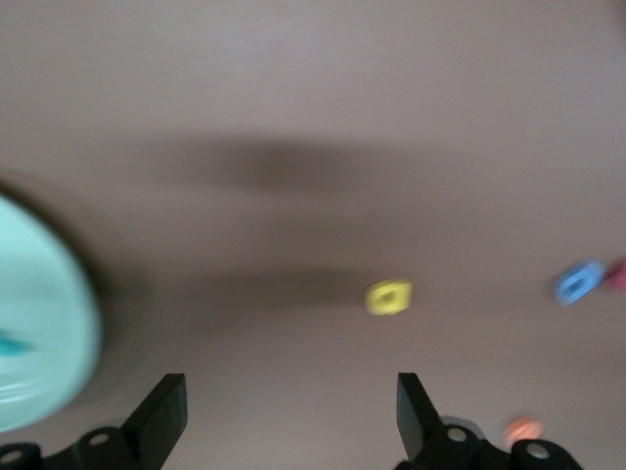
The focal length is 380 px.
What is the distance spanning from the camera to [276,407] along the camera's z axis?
326mm

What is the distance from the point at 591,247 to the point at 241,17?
1.014 feet

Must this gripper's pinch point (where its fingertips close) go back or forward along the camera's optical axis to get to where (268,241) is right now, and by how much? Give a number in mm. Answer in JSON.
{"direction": "forward", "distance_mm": 108}

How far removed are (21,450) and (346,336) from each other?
234 millimetres

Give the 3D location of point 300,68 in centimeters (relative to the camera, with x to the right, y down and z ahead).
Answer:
(-1.0, -10.6, 23.5)

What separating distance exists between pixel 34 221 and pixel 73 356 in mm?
103

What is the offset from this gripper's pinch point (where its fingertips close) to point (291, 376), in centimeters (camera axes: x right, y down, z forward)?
(-1.0, 5.2, 15.2)

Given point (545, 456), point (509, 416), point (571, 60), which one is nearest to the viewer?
point (545, 456)

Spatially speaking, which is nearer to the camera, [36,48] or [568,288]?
[36,48]

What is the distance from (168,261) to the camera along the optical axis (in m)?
0.27

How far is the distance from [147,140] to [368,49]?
15.1cm

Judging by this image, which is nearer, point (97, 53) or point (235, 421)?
point (97, 53)

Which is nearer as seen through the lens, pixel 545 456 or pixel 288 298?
pixel 545 456

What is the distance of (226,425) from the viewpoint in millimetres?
327

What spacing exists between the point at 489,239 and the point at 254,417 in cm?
24.5

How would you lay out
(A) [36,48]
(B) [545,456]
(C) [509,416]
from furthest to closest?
(C) [509,416]
(A) [36,48]
(B) [545,456]

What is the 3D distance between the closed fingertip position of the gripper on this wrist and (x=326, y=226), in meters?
0.13

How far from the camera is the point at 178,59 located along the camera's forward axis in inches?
8.92

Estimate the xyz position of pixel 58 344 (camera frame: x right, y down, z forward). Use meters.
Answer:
(-0.190, 0.077, 0.277)

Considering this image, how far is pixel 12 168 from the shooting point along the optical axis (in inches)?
9.39

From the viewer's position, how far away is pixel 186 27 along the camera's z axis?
0.726 feet

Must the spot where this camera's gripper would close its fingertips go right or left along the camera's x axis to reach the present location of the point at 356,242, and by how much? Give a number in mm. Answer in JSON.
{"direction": "right", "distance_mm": 40}

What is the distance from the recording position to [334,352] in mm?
312

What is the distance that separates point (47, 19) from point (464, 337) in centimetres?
36.3

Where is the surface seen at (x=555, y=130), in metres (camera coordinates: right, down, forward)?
(0.168, -0.076, 0.264)

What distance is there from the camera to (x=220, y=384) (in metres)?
0.31

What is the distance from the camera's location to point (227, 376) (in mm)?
309
